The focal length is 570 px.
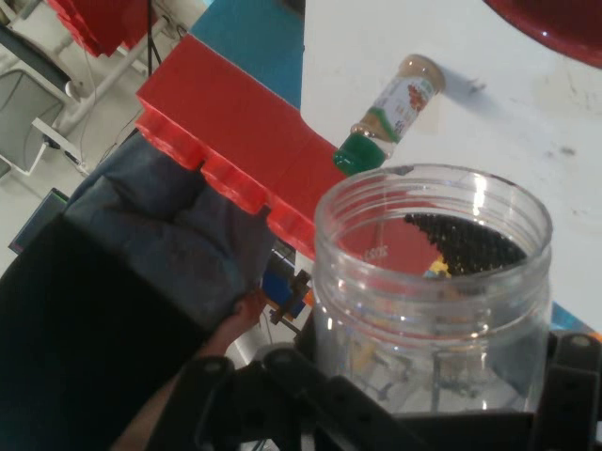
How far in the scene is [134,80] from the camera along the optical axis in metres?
3.18

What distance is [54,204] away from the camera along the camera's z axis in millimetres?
2605

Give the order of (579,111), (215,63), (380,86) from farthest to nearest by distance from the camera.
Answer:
(215,63) → (380,86) → (579,111)

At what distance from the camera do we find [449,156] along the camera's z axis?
53.7 cm

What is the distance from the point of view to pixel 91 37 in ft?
7.38

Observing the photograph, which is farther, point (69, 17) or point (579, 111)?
point (69, 17)

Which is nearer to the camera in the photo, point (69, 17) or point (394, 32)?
point (394, 32)

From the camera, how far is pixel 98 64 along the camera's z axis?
3.09 m

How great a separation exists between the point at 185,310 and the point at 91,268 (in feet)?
0.61

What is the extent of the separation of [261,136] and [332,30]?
1.667 feet

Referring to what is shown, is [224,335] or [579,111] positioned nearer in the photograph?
[579,111]

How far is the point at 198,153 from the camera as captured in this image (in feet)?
3.34

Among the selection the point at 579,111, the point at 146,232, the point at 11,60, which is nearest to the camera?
the point at 579,111

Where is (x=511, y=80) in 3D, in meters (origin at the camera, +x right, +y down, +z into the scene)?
(0.138, -0.096, 0.384)

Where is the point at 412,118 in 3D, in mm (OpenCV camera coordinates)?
(80, -79, 427)

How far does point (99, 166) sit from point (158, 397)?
47.4cm

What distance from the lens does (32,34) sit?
10.684 feet

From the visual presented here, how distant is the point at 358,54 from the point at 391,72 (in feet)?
0.11

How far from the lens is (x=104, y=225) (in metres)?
1.07

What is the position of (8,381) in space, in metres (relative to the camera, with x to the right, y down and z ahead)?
(-0.493, 0.264, 0.957)

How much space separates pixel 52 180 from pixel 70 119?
0.81m

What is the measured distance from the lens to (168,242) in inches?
42.92

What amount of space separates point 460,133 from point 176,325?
0.74 m
